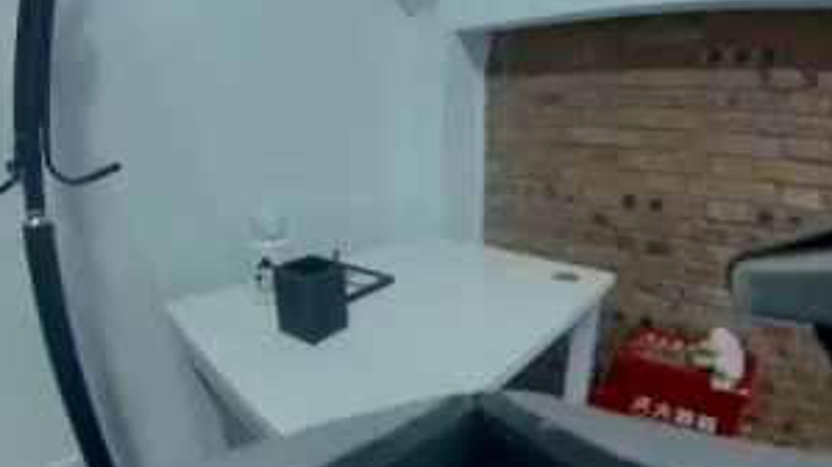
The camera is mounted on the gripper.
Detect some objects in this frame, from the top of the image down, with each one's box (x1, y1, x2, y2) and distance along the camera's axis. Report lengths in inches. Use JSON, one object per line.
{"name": "white table", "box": [167, 242, 612, 436], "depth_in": 29.0}
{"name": "black pen holder", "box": [273, 256, 348, 345], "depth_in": 23.8}
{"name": "red fire extinguisher box", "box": [590, 328, 757, 439], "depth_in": 36.1}

